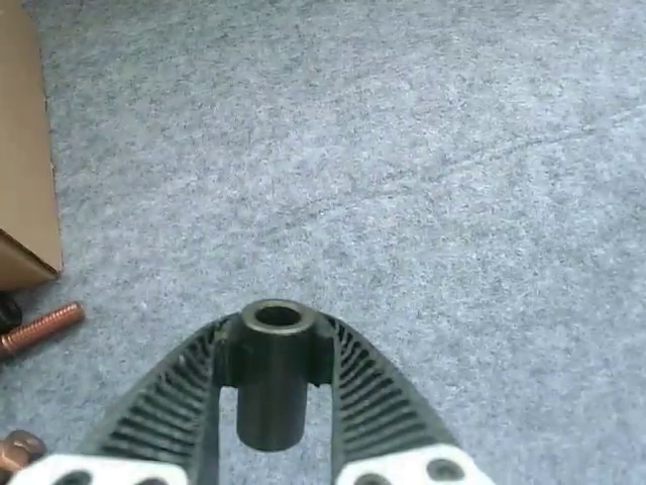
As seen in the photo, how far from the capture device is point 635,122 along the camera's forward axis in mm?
222

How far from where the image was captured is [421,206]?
209 millimetres

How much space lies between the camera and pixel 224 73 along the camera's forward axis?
259 mm

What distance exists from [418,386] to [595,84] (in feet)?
0.595

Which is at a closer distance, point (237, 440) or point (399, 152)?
point (237, 440)

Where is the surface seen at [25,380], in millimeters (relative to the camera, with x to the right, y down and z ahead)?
(-117, 59, 185)

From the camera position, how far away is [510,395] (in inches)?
6.62

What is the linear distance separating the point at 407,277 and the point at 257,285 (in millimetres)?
64

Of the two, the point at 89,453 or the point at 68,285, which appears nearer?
the point at 89,453

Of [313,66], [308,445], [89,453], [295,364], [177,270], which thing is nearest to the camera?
[89,453]

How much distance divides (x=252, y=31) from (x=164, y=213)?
5.07 inches

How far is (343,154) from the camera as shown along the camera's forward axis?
0.743ft

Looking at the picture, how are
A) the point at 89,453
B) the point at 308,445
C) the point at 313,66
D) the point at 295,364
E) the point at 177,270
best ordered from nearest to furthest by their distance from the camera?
the point at 89,453 → the point at 295,364 → the point at 308,445 → the point at 177,270 → the point at 313,66

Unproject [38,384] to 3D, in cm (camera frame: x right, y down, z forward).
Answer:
(-11.1, 6.0, 18.4)

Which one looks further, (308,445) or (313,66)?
(313,66)

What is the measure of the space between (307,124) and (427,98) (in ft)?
0.210

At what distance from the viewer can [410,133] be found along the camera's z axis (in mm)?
229

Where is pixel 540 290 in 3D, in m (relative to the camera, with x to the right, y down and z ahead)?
(0.090, 0.023, 0.186)

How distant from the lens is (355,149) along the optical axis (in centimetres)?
22.7

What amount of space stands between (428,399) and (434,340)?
2.3cm

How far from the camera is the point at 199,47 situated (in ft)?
0.887

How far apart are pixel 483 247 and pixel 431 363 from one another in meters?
0.056

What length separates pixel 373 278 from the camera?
0.638 feet
